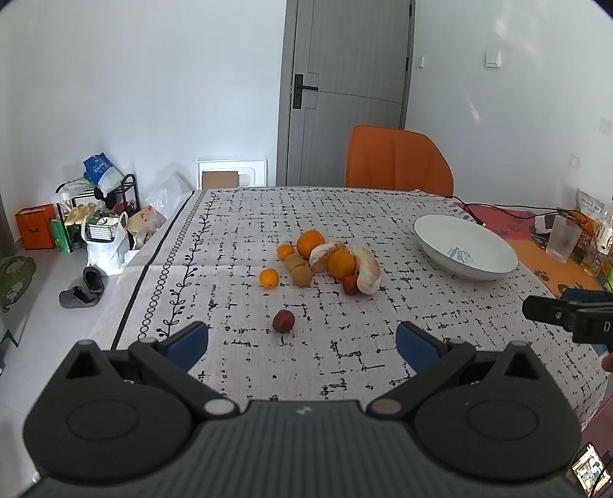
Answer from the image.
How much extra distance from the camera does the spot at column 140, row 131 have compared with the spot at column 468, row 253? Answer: 1.08 meters
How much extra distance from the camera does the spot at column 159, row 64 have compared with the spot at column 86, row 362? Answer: 1.27 meters
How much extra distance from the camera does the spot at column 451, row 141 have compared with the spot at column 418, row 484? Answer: 1.28 meters
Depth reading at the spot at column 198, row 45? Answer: 1.33 meters
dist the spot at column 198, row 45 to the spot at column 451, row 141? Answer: 1.62 meters
